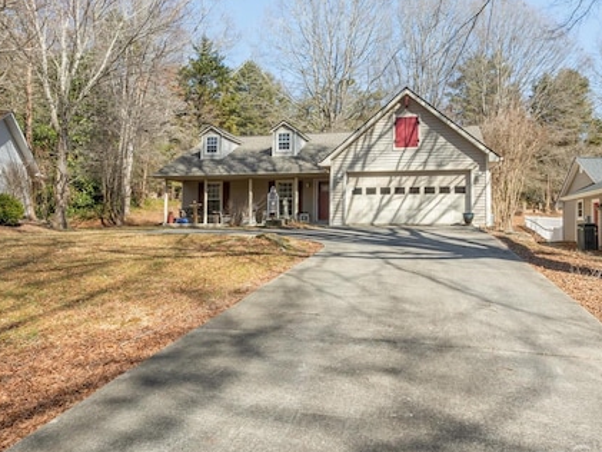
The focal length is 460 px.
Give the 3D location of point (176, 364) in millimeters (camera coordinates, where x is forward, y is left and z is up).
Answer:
(4061, 1051, -1166)

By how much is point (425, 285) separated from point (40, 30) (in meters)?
17.0

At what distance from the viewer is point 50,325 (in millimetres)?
5147

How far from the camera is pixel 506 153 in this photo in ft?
67.8

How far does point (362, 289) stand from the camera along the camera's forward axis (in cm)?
674

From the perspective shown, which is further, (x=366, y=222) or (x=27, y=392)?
(x=366, y=222)

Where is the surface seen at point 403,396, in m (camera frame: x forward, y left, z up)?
(3.33, -0.74, -1.21)

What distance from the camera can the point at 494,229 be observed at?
1750cm

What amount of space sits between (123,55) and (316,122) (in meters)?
14.0

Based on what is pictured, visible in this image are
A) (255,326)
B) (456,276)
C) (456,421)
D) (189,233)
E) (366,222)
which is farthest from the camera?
(366,222)

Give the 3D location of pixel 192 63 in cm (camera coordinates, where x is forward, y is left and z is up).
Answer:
(3692, 877, 1323)

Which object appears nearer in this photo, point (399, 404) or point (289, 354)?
point (399, 404)

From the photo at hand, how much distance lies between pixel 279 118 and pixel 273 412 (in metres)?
32.2

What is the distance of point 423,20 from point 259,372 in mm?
28382

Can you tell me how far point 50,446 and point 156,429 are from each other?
57cm

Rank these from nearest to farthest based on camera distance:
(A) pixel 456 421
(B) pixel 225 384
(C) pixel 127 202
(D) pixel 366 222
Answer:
(A) pixel 456 421
(B) pixel 225 384
(D) pixel 366 222
(C) pixel 127 202

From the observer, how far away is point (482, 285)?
276 inches

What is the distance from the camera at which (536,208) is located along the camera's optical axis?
41.2m

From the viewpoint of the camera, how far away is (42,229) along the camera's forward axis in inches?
673

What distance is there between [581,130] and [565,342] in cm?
3819

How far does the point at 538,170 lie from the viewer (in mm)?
32998

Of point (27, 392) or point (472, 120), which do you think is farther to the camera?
point (472, 120)

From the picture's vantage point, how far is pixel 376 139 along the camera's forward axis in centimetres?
1908
